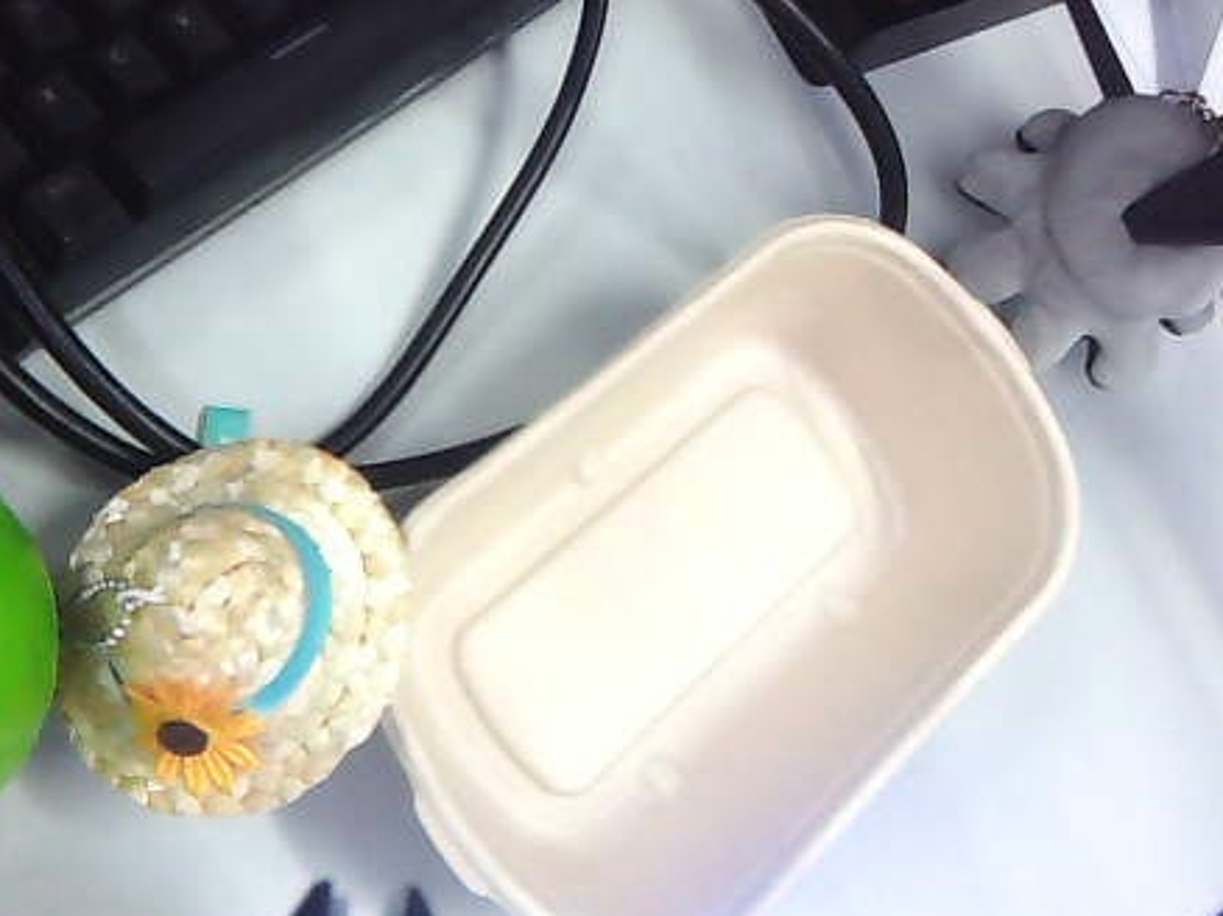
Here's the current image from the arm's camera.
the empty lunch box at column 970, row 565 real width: 11.9 cm
